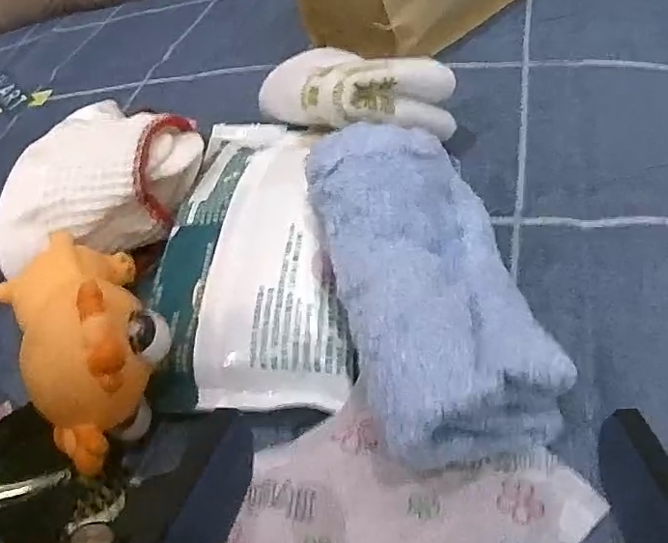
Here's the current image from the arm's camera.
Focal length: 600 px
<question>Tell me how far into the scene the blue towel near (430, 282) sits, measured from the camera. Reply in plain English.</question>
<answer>Looking through the camera, the blue towel near (430, 282) is about 15 cm away.</answer>
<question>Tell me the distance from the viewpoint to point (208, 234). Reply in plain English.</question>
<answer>The distance from the camera to point (208, 234) is 21 cm.</answer>
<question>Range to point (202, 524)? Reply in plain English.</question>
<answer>The z-distance from the camera to point (202, 524) is 9 cm.</answer>
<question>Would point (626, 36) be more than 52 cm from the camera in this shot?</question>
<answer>No.</answer>
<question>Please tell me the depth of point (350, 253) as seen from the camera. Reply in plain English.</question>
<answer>Relative to the camera, point (350, 253) sits at a depth of 16 cm.</answer>
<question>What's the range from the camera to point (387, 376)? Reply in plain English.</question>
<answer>Point (387, 376) sits 14 cm from the camera.</answer>
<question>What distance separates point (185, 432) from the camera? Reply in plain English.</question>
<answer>The camera is separated from point (185, 432) by 19 cm.</answer>
